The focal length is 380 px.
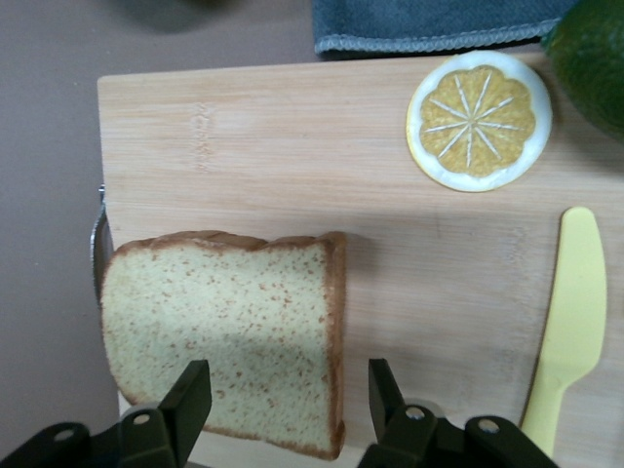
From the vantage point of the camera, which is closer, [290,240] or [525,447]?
[525,447]

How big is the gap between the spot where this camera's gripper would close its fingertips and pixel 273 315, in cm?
3.3

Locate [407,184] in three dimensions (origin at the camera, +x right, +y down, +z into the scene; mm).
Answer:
(43, -24, 177)

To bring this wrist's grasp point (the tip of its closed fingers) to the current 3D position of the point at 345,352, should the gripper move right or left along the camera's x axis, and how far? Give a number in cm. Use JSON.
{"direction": "right", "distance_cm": 2.7}

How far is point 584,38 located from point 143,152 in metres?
0.207

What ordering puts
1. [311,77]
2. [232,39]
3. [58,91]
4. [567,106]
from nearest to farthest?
[567,106]
[311,77]
[232,39]
[58,91]

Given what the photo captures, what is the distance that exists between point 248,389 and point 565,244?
6.60 inches

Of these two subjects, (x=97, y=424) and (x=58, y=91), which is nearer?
(x=58, y=91)

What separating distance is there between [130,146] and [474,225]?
19.1 cm

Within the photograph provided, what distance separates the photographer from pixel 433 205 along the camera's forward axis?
17.5 cm

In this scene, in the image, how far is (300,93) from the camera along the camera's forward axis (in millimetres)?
184

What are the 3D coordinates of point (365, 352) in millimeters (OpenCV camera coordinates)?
(26, 61, 196)

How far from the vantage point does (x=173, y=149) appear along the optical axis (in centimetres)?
20.9

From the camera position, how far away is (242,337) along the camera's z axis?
19.6 cm

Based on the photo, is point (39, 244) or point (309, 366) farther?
point (39, 244)

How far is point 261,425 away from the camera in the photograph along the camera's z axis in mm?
201

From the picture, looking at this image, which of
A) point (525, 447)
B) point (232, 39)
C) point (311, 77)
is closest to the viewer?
point (525, 447)

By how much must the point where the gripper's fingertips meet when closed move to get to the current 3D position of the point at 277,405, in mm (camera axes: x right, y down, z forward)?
(-8, 29, 33)

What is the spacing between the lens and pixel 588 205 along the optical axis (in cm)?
15.7

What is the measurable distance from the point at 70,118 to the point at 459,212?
23.9 cm

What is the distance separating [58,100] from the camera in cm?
23.7

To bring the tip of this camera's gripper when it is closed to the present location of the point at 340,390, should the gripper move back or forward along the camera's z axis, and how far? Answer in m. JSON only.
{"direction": "forward", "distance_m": 0.030}

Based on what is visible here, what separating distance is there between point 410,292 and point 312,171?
77 mm

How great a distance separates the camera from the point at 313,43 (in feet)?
0.625

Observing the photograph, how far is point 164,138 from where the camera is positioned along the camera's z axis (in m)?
0.210

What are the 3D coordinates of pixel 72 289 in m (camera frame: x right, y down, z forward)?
(-0.167, 0.037, 0.258)

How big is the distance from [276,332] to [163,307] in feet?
0.220
